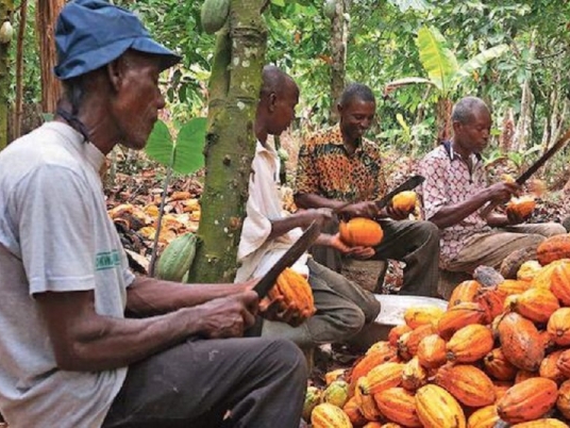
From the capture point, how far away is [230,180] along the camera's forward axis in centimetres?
208

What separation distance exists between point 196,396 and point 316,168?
2943mm

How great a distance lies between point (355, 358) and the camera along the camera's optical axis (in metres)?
3.99

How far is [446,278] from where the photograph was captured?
489cm

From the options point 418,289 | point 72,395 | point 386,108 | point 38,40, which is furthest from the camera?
point 386,108

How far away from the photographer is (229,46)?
2135mm

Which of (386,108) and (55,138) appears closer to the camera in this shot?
(55,138)

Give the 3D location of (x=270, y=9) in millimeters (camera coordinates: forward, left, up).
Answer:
(3859, 77, 1098)

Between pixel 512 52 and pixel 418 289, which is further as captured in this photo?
pixel 512 52

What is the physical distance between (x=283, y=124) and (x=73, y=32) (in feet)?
5.76

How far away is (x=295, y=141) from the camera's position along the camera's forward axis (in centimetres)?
1449

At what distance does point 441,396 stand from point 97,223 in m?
1.31

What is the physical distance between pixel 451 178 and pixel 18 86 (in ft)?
8.84

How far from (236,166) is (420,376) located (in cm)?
103

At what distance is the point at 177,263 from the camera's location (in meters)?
2.38

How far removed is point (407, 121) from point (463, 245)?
13733 mm

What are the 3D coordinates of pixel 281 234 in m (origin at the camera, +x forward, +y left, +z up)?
(3.26, 0.02, -0.09)

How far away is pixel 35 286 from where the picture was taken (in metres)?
1.54

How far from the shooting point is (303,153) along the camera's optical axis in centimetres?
464

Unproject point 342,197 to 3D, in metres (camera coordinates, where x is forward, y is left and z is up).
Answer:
(4.61, -0.37, 0.11)

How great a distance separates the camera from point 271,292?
2.49 metres

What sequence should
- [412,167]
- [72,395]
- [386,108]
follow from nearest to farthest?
[72,395] < [412,167] < [386,108]
